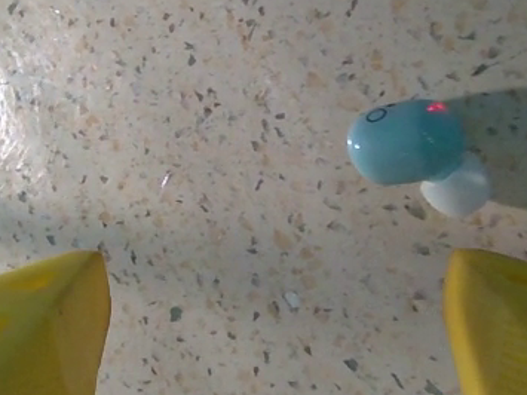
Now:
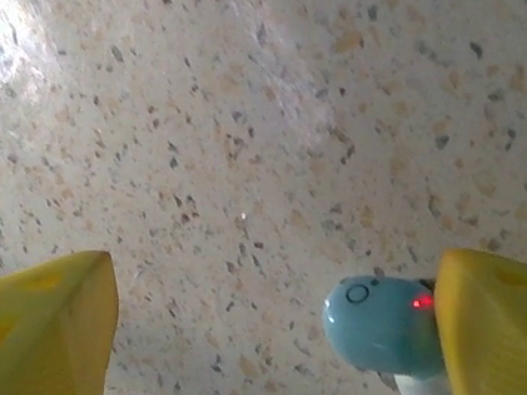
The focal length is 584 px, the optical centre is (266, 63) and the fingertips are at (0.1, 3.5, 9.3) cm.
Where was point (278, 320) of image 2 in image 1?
[306, 184]
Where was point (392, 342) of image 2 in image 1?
[415, 147]
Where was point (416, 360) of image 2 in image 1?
[438, 157]
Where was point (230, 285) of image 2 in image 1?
[257, 164]
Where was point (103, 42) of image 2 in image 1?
out of view
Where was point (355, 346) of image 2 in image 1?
[381, 161]
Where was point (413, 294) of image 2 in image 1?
[427, 104]
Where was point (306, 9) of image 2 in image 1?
out of view
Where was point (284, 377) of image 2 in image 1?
[318, 239]
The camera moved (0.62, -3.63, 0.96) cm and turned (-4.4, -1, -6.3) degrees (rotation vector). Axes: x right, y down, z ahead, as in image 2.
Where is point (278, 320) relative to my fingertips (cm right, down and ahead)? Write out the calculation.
Match in image 1: (306, 184)
Lens distortion: small
With the camera's turn undone = (306, 184) rotated by (4.4, 1, 6.3) degrees = (305, 142)
Disparity in y = 142 - 320 = -178 px
Pixels from centre = 142 - 63 = 79 px
Depth = (focal length * move down - pixels from centre * move ahead) / disparity = (584 * (-3.63) - 79 * 0.96) / (-178) = (-2119.92 - 75.84) / (-178) = -2195.76 / (-178) = 12.3 cm
Right of the camera = (x - centre x) * depth / focal length = (278 - 266) * 12.3 / 584 = 0.3 cm
Down from the camera = (y - centre y) * depth / focal length = (320 - 63) * 12.3 / 584 = 5.4 cm
From the fingertips = (right, down, depth) - fingertips = (0.3, 5.4, 12.3) - (0.1, 3.5, 9.3) = (0.2, 1.9, 3.0) cm
Between the fingers? no
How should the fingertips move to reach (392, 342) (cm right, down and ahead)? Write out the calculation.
Match in image 1: (415, 147)
Lens distortion: small
With the camera's turn undone = (415, 147) rotated by (4.4, 1, 6.3) degrees = (417, 118)
Disparity in y = 118 - 342 = -224 px
Pixels from centre = 118 - 63 = 55 px
Depth = (focal length * move down - pixels from centre * move ahead) / disparity = (584 * (-3.63) - 55 * 0.96) / (-224) = (-2119.92 - 52.8) / (-224) = -2172.72 / (-224) = 9.7 cm
Right of the camera = (x - centre x) * depth / focal length = (392 - 266) * 9.7 / 584 = 2.1 cm
Down from the camera = (y - centre y) * depth / focal length = (342 - 63) * 9.7 / 584 = 4.6 cm
From the fingertips = (right, down, depth) - fingertips = (2.1, 4.6, 9.7) - (0.1, 3.5, 9.3) = (2.0, 1.1, 0.4) cm
Between the fingers? maybe
